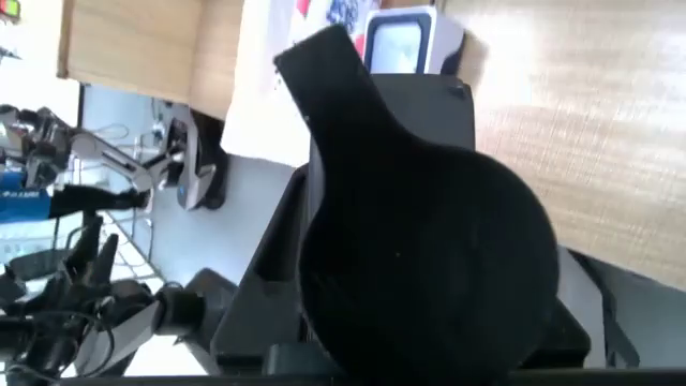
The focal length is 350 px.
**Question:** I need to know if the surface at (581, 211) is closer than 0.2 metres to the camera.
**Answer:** No.

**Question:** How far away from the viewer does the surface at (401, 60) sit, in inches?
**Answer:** Approximately 14.9 inches.

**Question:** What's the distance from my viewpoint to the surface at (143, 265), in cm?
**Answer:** Approximately 256.1 centimetres.

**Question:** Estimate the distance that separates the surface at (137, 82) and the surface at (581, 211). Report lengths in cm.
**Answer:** Approximately 88.2 centimetres.

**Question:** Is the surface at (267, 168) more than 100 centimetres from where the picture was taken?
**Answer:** Yes.

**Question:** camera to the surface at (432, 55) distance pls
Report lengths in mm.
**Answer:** Approximately 363 millimetres.

